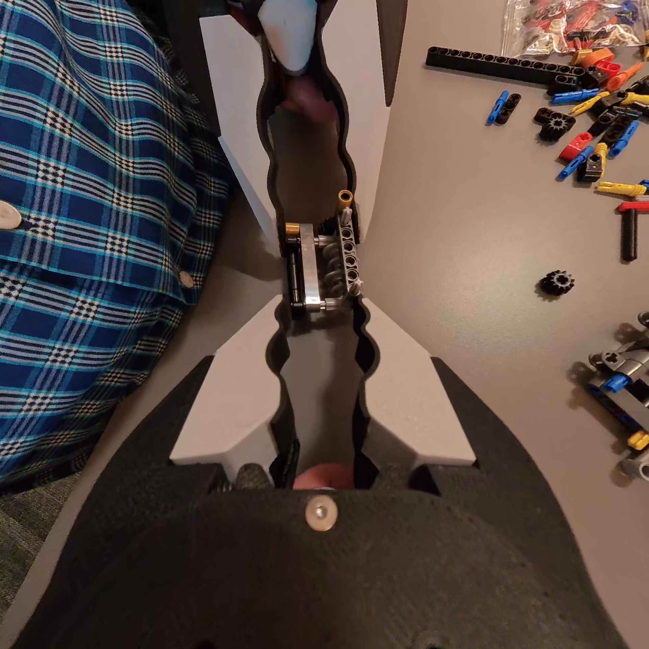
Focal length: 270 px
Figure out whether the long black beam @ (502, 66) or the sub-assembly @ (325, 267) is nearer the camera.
the sub-assembly
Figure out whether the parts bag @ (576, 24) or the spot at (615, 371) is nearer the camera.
the spot at (615, 371)
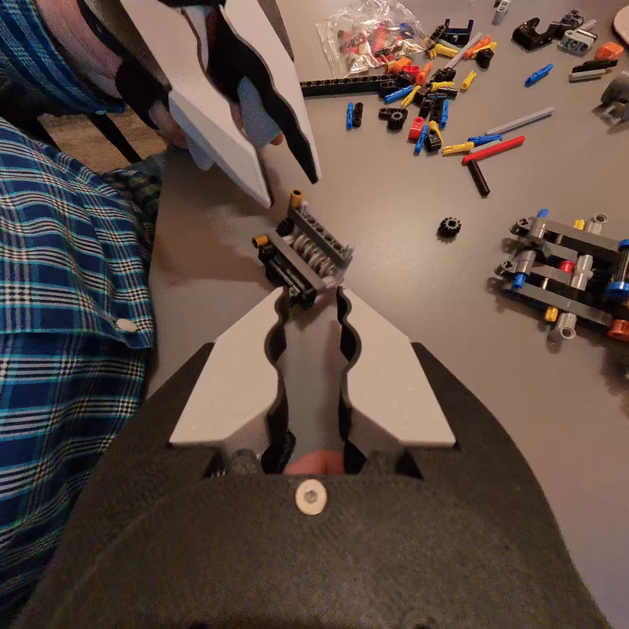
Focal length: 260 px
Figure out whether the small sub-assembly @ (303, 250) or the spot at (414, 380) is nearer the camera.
the spot at (414, 380)
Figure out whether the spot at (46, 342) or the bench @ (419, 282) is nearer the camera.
the spot at (46, 342)
